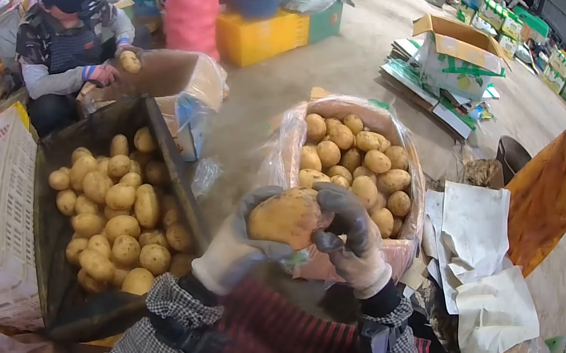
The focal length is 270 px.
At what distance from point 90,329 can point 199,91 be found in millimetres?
776

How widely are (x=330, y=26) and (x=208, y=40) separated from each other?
3.515ft

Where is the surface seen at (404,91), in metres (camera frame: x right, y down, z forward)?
(0.758, -0.518, 1.512)

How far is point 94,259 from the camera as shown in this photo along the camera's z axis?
455 millimetres

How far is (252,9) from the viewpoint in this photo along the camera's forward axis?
4.343 ft

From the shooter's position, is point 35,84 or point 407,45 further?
point 407,45

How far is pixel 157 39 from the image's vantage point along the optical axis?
1.596 metres

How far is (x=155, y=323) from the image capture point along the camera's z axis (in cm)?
28.2

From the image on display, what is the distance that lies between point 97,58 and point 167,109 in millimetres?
447

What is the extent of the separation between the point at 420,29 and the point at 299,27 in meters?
0.773

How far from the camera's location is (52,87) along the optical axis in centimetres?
64.8

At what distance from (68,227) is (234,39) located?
128.0 centimetres

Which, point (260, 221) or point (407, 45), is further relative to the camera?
point (407, 45)

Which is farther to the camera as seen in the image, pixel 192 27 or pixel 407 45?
pixel 407 45

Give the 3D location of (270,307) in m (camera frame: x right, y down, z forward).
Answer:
(-0.015, 0.212, 0.408)

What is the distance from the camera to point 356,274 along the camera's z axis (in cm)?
30.5

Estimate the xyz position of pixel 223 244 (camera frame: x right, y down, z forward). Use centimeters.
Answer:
(-7.1, 8.2, 31.6)

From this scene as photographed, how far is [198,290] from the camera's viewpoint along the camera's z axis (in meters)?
0.313

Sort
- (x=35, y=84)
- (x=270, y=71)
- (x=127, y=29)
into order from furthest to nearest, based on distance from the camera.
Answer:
1. (x=270, y=71)
2. (x=127, y=29)
3. (x=35, y=84)

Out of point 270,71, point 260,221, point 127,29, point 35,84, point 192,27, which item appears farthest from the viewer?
point 270,71

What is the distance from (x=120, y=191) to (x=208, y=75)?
0.553m

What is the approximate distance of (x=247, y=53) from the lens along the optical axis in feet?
4.869

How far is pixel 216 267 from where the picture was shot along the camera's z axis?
305mm
